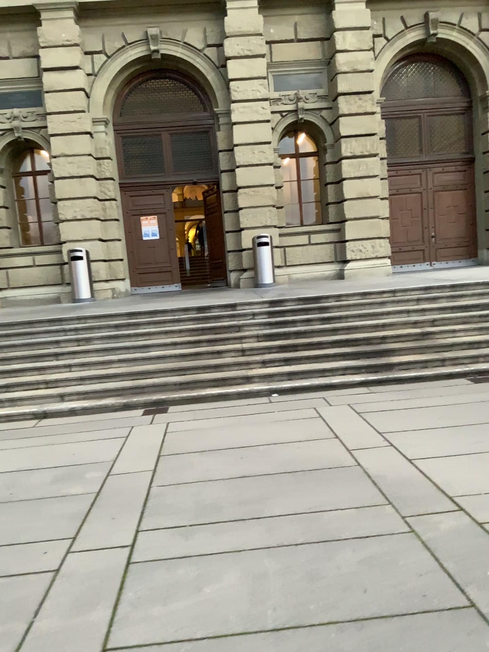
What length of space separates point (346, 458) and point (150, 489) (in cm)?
161

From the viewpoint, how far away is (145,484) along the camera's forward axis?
4.25 meters

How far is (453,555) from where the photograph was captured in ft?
9.56

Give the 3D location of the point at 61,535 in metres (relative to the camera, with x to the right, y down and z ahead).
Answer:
(-1.18, 1.40, 3.51)

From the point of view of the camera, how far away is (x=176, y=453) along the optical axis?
4.89m

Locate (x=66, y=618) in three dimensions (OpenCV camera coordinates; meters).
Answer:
(-0.86, 1.46, 2.63)

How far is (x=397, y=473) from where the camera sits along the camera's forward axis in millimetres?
4082

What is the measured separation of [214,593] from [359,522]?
42.8 inches

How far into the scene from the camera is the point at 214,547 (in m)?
3.19

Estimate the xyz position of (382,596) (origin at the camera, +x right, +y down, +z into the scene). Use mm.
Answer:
(670, 1340, 2615)

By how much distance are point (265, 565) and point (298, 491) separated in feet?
3.26

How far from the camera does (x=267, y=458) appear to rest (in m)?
4.61

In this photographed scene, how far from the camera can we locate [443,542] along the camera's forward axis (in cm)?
305

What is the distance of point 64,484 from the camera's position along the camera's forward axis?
4363 millimetres

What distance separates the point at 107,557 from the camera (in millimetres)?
3166
